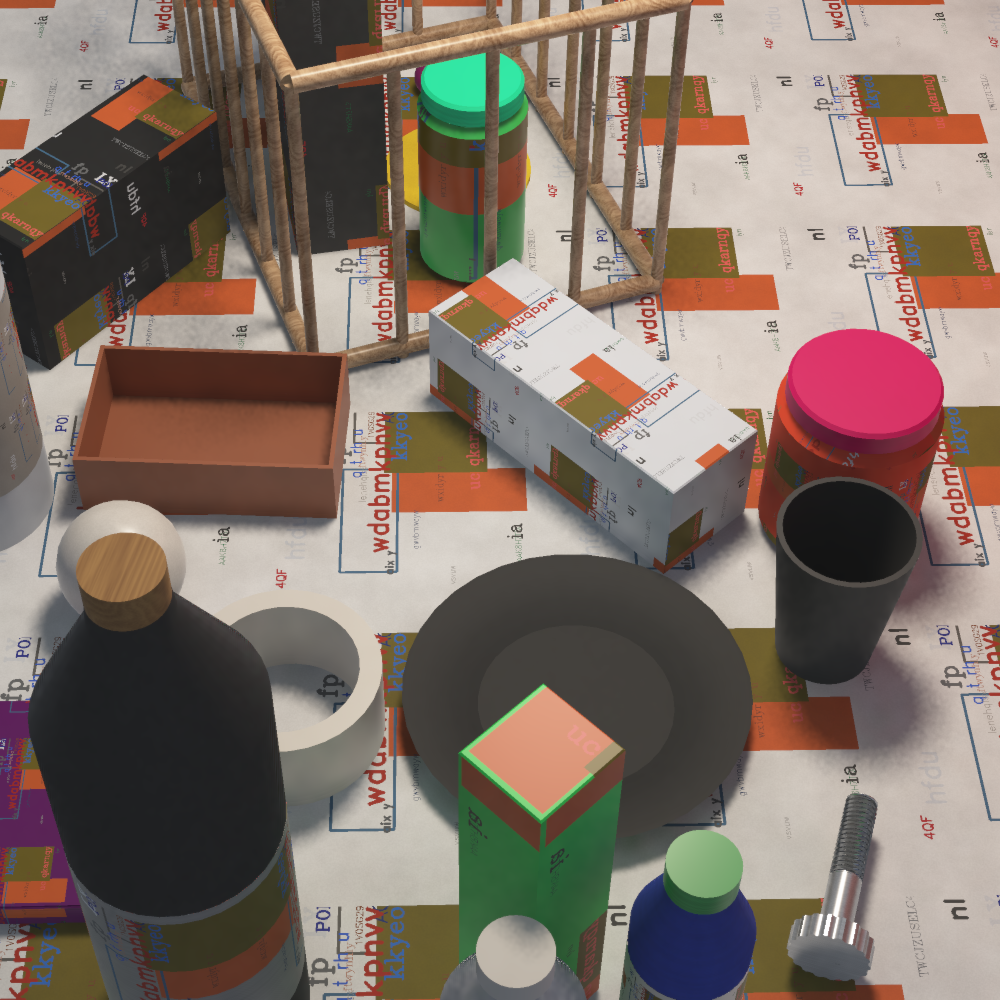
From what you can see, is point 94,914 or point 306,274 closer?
point 94,914

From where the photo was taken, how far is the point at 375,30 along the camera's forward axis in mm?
1090

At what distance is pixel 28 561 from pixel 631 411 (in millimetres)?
337

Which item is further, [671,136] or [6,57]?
[6,57]

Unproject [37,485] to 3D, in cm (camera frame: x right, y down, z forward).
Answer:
(-25.2, -0.8, 103.9)

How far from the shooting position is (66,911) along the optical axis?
0.886 metres

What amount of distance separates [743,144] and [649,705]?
47.1cm

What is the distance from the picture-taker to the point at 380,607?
1020 millimetres

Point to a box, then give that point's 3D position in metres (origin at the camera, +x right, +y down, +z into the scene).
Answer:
(108, 214), at (-0.228, -0.166, 1.110)

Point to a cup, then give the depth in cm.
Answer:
(846, 549), 98.8 cm

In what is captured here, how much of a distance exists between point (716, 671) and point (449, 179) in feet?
1.125

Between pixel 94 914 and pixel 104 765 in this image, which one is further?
pixel 94 914

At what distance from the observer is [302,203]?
1031 mm

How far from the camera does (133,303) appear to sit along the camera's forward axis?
117.0 centimetres

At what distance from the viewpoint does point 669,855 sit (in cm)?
74.0

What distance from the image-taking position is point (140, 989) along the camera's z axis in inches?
30.52

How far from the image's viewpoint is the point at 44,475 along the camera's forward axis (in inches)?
41.19

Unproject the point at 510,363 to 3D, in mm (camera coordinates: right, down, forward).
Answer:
(6, -75, 1048)

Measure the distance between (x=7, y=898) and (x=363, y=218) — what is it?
494 mm
